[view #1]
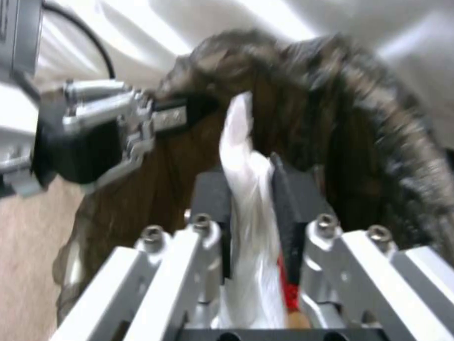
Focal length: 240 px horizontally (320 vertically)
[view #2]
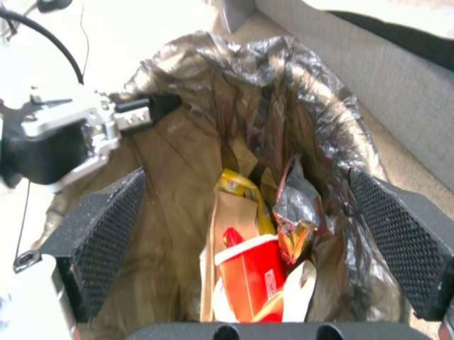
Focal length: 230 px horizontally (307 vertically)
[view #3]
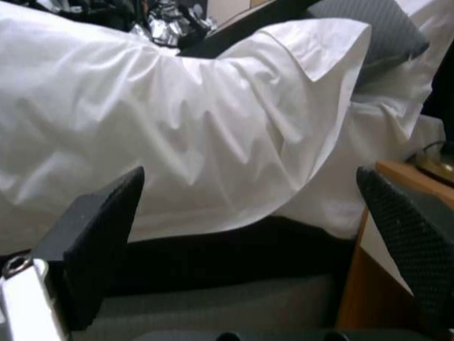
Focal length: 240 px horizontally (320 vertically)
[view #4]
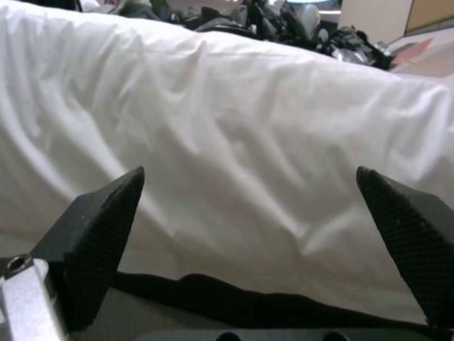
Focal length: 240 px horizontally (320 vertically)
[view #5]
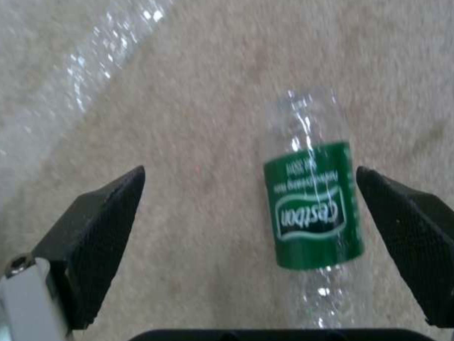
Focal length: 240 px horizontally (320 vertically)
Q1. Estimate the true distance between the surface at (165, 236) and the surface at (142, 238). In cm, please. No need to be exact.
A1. roughly 2 cm

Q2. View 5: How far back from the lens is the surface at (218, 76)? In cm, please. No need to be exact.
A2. roughly 21 cm

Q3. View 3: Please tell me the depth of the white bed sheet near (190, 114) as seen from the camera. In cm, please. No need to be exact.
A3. roughly 37 cm

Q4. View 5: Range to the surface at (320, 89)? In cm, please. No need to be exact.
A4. roughly 20 cm

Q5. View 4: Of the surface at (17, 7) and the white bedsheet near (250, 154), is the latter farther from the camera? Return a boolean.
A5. false

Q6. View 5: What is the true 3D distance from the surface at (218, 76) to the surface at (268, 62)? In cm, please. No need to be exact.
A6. roughly 4 cm

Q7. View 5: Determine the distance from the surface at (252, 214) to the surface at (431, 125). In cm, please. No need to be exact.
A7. roughly 16 cm

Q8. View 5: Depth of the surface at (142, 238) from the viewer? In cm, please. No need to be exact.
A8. roughly 21 cm

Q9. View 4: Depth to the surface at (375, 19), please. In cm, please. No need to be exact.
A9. roughly 214 cm

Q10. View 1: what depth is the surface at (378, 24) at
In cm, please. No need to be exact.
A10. roughly 19 cm

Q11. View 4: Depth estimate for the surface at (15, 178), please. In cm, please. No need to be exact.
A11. roughly 34 cm

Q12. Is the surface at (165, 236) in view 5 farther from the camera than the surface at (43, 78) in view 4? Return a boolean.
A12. false

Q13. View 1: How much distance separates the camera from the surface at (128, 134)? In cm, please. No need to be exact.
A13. roughly 21 cm

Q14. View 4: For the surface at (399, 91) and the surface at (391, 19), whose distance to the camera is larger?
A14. the surface at (391, 19)

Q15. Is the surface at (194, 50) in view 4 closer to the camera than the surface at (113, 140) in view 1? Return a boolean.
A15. false

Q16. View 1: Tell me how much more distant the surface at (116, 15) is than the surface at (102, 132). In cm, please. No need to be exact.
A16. roughly 14 cm

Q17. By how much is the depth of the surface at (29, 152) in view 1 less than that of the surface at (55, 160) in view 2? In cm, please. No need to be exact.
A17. 3 cm

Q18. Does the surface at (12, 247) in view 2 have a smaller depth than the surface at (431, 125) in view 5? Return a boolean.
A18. false

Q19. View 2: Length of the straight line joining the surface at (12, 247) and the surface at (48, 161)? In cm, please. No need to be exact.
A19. roughly 65 cm

